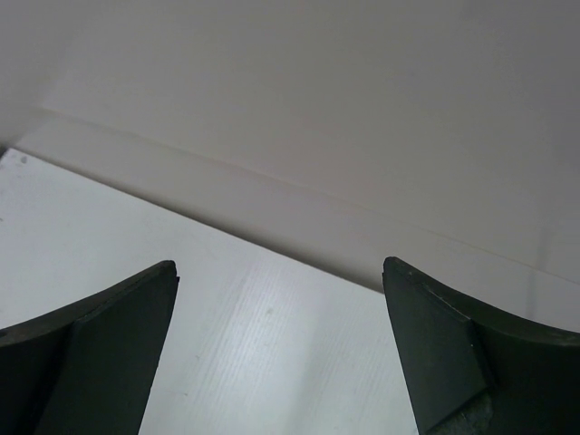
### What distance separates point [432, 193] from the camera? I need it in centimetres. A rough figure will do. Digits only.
23

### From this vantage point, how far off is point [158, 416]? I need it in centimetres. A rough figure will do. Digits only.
36

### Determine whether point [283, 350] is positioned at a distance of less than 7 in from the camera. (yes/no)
no

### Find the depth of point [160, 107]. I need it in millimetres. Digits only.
258

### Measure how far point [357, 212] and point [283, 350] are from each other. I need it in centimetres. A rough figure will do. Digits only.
18

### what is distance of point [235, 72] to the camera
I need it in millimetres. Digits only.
200

